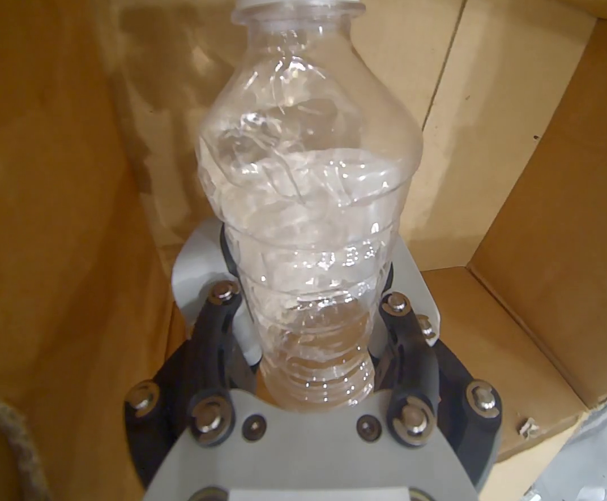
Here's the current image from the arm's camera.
1. Please tell me the depth of pixel (200, 262) as seen from the camera.
The distance from the camera to pixel (200, 262) is 104 mm.
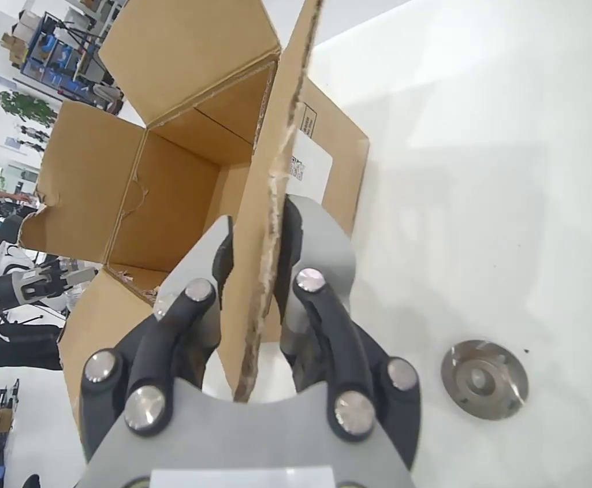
2. Please tell me the depth of pixel (215, 302) as seen from the camera.
The distance from the camera to pixel (215, 302) is 82 mm.
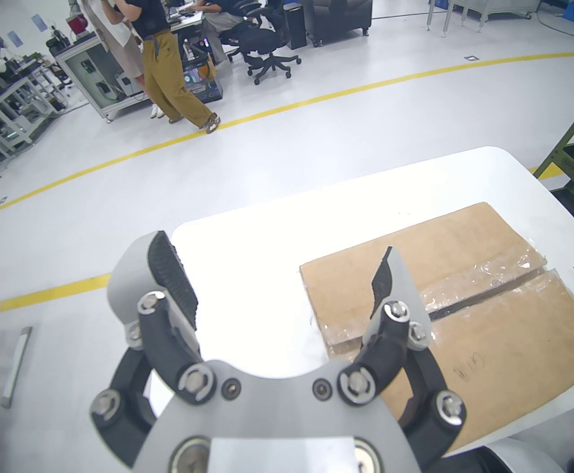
3. Please tell me the depth of pixel (354, 441) as seen from the camera.
The distance from the camera to pixel (354, 441) is 51 mm.
